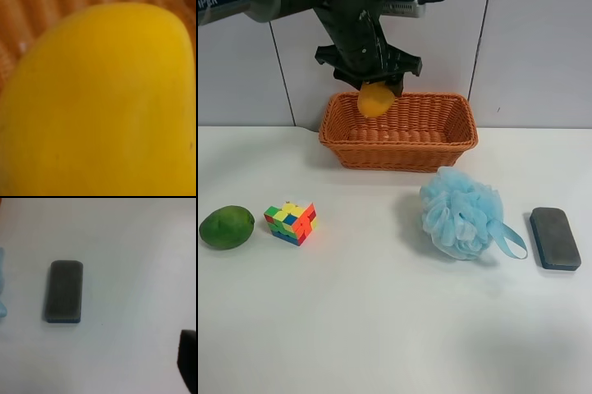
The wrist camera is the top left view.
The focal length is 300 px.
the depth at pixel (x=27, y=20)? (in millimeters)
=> 234 mm.
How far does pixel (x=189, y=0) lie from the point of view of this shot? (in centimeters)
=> 29.7 cm.
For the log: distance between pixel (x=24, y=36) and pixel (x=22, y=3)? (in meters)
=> 0.037 m.
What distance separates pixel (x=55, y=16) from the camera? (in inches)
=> 9.5 in.
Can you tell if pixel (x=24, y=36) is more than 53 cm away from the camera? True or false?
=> False.
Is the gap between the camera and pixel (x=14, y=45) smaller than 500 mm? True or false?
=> True.
